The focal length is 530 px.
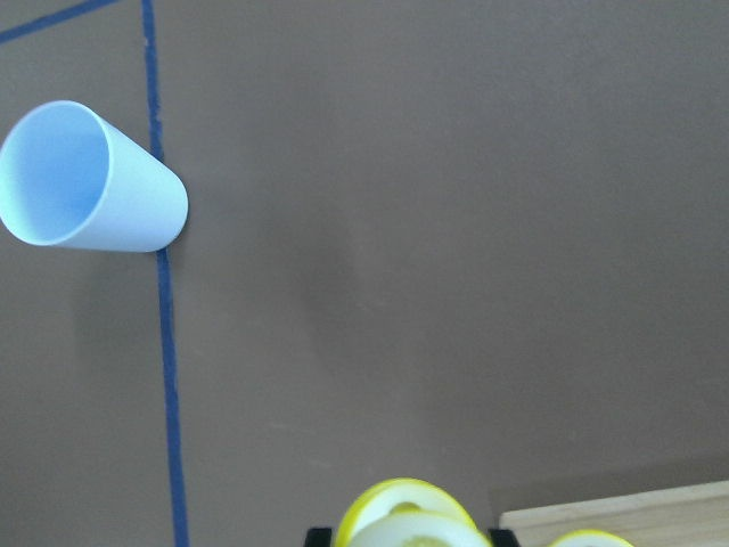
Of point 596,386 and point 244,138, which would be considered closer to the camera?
point 596,386

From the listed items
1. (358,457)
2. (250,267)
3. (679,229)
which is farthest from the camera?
(250,267)

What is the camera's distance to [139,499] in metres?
0.327

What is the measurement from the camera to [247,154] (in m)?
0.339

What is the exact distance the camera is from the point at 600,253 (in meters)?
0.276

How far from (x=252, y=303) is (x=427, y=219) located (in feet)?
0.389

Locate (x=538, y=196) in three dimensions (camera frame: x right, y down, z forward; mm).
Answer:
(94, -41, 288)

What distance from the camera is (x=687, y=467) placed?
253mm

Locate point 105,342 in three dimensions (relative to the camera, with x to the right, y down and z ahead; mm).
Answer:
(-172, 47, 348)

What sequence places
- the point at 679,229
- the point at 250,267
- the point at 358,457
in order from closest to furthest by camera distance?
1. the point at 679,229
2. the point at 358,457
3. the point at 250,267

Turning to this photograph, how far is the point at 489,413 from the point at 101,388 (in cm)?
24.7

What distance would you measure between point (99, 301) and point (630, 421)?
0.328m

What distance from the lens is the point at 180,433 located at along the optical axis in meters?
0.326

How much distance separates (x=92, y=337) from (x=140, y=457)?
0.281 ft

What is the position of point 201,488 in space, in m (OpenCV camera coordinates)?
(-0.100, 0.131, 0.318)

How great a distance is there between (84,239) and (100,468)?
0.156 meters

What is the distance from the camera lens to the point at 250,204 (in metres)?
0.334

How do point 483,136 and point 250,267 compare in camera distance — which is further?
point 250,267

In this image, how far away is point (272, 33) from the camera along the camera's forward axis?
345 mm

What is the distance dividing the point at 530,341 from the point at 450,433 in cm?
6.6

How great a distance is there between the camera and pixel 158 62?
0.366 meters

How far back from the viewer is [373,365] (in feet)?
0.984
